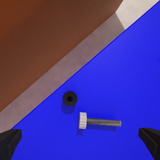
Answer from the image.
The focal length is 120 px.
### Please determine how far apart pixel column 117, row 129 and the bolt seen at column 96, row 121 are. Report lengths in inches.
1.8 inches

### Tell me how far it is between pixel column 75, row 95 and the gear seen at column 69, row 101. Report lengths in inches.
0.5 inches

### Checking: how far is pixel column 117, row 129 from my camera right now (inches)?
8.1 inches

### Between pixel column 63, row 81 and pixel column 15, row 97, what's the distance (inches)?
17.9 inches

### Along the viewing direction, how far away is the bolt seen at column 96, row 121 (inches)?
7.4 inches

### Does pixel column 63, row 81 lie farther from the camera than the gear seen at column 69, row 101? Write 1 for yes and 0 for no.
1

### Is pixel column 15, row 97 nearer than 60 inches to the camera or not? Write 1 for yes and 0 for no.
1

